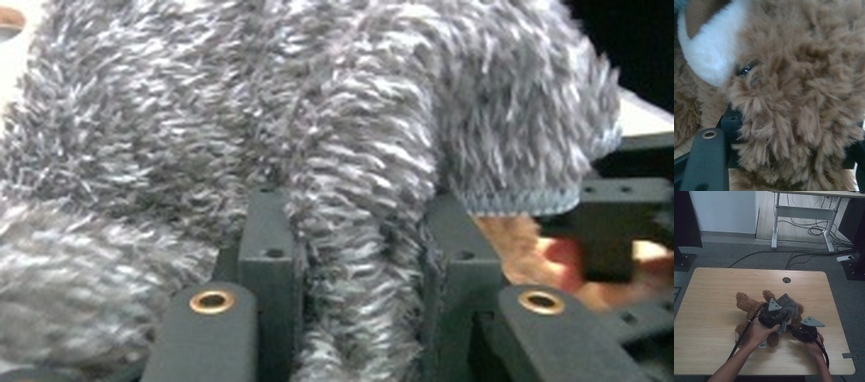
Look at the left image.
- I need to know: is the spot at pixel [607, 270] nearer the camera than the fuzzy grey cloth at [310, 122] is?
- No
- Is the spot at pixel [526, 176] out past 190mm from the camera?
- No
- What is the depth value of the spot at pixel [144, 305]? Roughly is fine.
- Around 10cm
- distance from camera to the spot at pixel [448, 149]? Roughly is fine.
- Around 10cm
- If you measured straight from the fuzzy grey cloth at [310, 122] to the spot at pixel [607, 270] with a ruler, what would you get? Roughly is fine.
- Around 13cm
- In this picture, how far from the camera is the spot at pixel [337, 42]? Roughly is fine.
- Around 10cm
